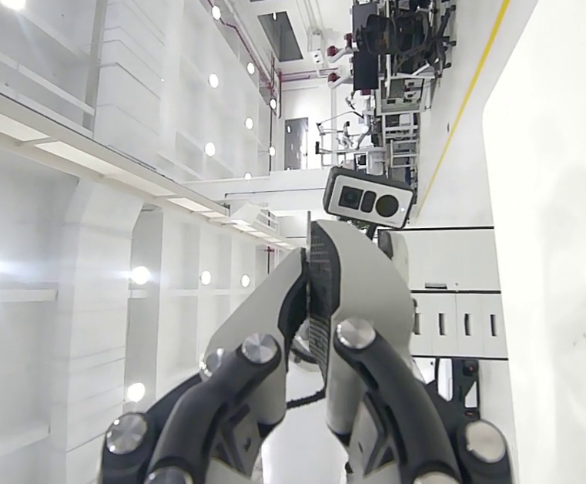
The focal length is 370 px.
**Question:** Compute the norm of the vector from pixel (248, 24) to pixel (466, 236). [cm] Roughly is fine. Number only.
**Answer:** 600

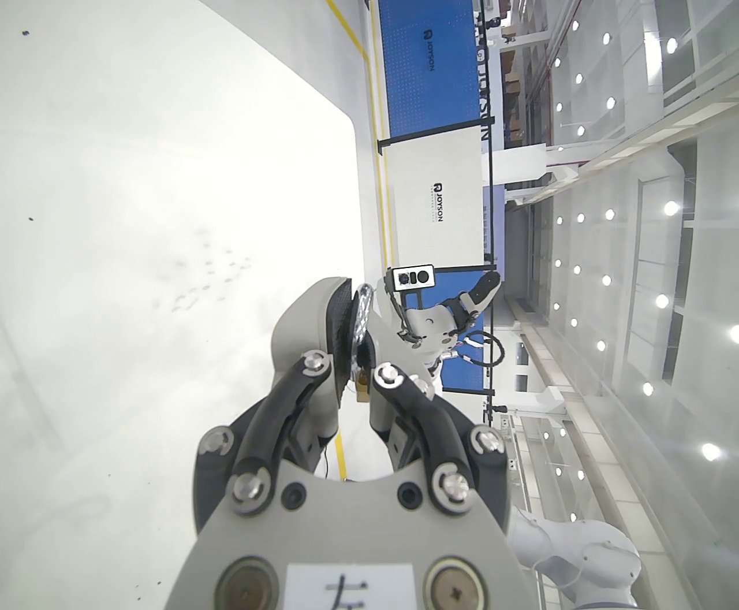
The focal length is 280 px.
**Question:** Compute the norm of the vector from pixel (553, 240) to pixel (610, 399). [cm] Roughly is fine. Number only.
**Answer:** 355

